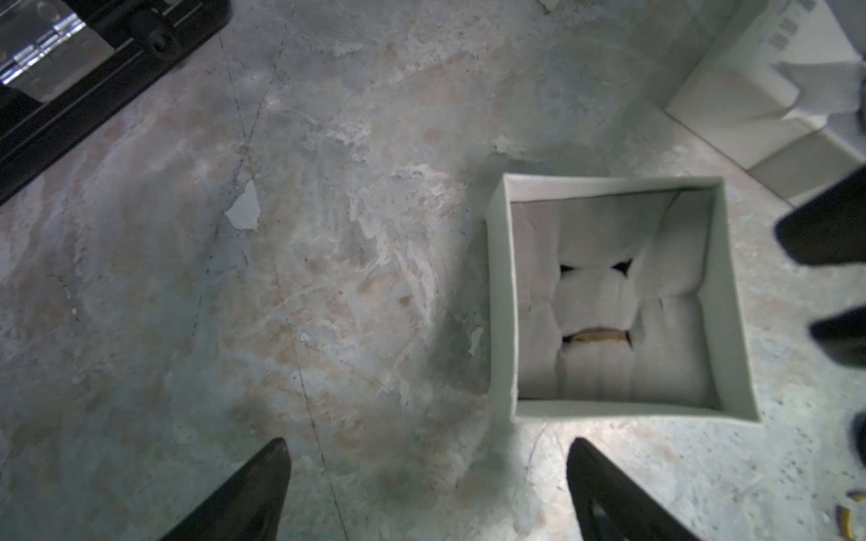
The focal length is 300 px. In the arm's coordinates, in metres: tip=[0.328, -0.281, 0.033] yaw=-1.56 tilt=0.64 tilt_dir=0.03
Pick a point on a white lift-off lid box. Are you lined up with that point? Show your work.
White lift-off lid box: pixel (521, 188)
Where the gripper would land if lowered straight down: (429, 424)
Gap right in the picture: about 0.034 m
Gap up in the picture: about 0.080 m
Picture right, in the arm's axes = (cos(yaw), sin(yaw)) = (cos(-1.56), sin(-1.56)) = (0.011, -1.000)
Picture up, in the arm's axes = (-sin(yaw), cos(yaw)) = (1.000, 0.011)
Move = gap right * picture right + gap up * picture up = 0.034 * (0.011, -1.000) + 0.080 * (1.000, 0.011) = (0.080, -0.033) m
Goal = tip + move = (0.328, -0.281) + (0.080, -0.033) = (0.408, -0.314) m
Length of the move = sqrt(0.080^2 + (-0.033)^2) = 0.087 m
Lined up (within 0.02 m)? 0.087 >= 0.02, so no
